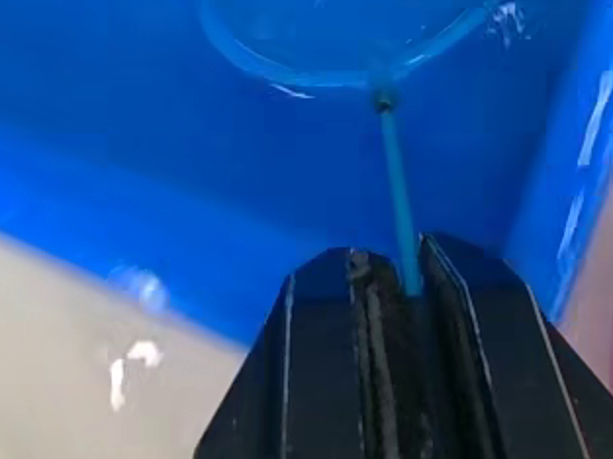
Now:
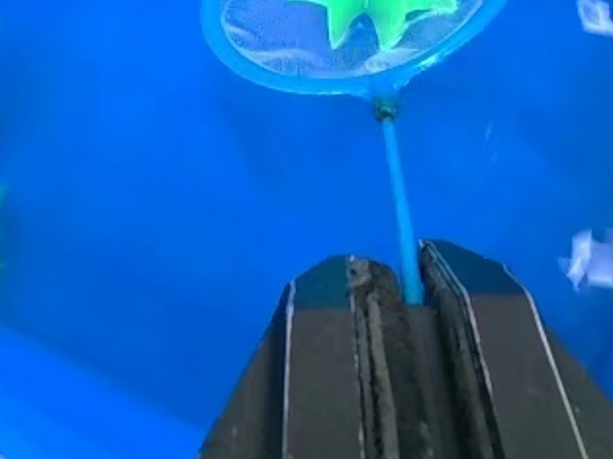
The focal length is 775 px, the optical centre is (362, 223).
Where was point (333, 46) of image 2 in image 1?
moved
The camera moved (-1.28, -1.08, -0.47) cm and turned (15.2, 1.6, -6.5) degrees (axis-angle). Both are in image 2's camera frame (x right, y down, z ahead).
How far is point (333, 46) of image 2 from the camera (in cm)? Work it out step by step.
In image 1: it moved, so can't triangulate
Depth by eye ≈ 17.5 cm
